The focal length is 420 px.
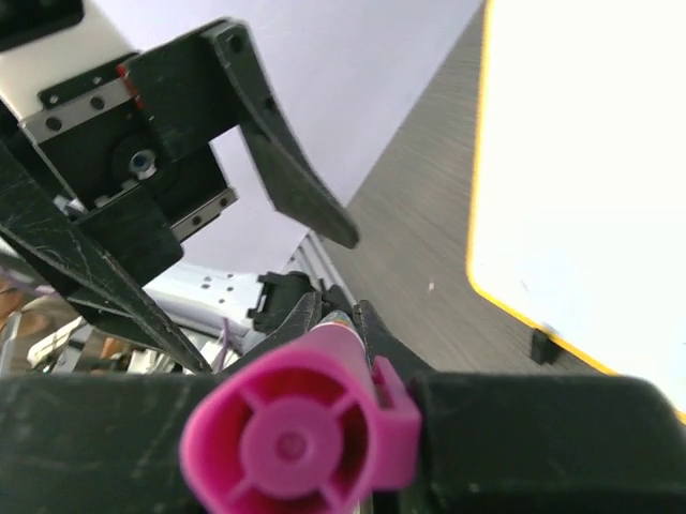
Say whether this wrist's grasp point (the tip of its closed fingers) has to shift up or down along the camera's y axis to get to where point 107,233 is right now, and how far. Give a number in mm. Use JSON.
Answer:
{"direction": "up", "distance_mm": 29}

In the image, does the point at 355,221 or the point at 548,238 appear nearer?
the point at 548,238

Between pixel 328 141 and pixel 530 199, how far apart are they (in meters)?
0.510

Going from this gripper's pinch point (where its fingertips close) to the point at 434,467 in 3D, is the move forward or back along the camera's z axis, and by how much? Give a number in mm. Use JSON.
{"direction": "back", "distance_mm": 116}

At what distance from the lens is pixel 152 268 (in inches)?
8.87

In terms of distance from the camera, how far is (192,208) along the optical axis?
240 mm

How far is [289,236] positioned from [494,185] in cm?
55.5

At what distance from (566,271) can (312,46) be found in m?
0.576

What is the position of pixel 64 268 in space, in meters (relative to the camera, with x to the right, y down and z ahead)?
(-0.110, 0.005, 0.163)

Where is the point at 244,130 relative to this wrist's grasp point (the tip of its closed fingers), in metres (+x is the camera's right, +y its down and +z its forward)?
(-0.050, -0.085, 0.071)

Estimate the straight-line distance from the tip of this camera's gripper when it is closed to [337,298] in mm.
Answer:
505

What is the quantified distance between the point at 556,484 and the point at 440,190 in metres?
0.569

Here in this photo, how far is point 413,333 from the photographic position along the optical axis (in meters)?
0.502

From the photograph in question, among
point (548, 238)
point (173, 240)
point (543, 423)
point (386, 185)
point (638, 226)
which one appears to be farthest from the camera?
point (386, 185)

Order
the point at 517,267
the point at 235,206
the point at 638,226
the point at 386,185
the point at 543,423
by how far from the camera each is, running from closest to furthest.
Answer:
the point at 543,423 → the point at 638,226 → the point at 517,267 → the point at 386,185 → the point at 235,206

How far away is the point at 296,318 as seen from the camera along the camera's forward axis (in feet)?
0.395

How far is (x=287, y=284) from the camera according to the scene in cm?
52.9

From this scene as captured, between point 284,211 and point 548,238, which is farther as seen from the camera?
point 548,238

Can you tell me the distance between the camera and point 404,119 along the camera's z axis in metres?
0.742

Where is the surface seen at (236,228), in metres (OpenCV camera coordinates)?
(-0.212, -0.055, 0.824)

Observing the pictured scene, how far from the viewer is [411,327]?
0.511 metres

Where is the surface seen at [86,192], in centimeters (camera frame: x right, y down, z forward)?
(-12.3, -3.1, 19.8)

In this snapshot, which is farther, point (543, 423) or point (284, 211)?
point (284, 211)

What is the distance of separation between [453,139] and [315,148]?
284 millimetres

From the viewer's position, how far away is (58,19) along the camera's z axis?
0.564 ft

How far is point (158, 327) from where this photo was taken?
0.555ft

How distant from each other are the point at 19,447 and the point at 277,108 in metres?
0.205
